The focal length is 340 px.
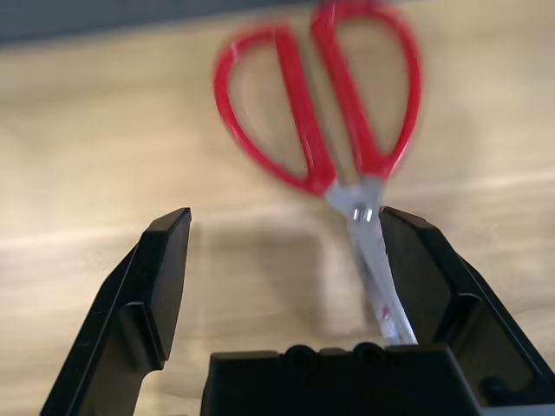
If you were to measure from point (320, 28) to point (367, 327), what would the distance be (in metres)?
0.139

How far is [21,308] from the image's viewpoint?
161mm

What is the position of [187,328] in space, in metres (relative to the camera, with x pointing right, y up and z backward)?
(-0.042, -0.055, -0.157)

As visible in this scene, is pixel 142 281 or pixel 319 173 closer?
pixel 142 281

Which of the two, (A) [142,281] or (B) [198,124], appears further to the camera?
(B) [198,124]

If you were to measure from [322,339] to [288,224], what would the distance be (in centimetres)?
5.4

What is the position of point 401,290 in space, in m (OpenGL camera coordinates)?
(0.039, -0.026, -0.109)

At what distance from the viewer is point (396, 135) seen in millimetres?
162

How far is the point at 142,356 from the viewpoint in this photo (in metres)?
0.082

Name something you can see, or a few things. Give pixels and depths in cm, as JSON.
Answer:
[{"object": "red-handled scissors", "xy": [312, 146], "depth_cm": 15.4}]

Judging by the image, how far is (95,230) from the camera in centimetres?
16.2

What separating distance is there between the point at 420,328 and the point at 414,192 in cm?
7.9

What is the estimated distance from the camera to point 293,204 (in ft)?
0.521

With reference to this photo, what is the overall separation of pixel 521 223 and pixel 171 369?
0.564 ft

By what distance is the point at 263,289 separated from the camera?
15.6 cm

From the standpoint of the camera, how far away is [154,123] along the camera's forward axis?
166 mm

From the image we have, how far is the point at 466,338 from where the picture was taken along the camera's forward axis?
83mm
